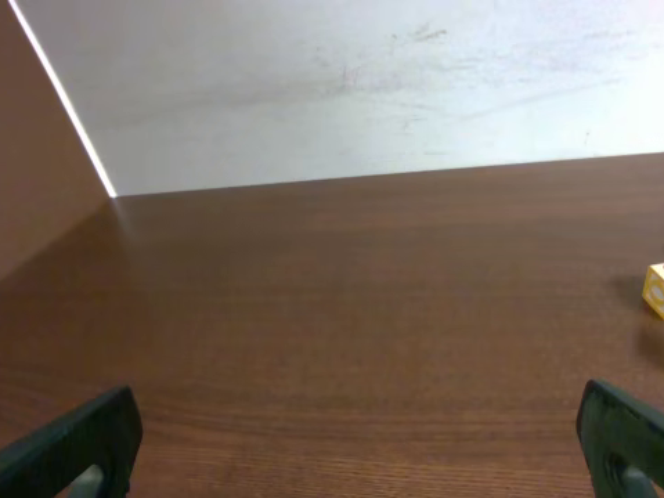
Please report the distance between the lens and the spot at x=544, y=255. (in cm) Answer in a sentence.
Looking through the camera, the spot at x=544, y=255 is about 39.3 centimeters away.
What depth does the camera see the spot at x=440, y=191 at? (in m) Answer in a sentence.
The spot at x=440, y=191 has a depth from the camera of 0.543 meters.
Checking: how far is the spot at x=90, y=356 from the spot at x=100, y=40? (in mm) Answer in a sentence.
A straight line from the spot at x=90, y=356 to the spot at x=100, y=40 would be 421 millimeters long.
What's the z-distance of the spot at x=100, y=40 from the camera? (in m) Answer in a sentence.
The distance from the camera to the spot at x=100, y=40 is 0.597 meters.
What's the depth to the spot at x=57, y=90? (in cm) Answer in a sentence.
From the viewpoint of this photo, the spot at x=57, y=90 is 64.8 centimeters away.
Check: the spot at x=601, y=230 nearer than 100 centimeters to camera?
Yes
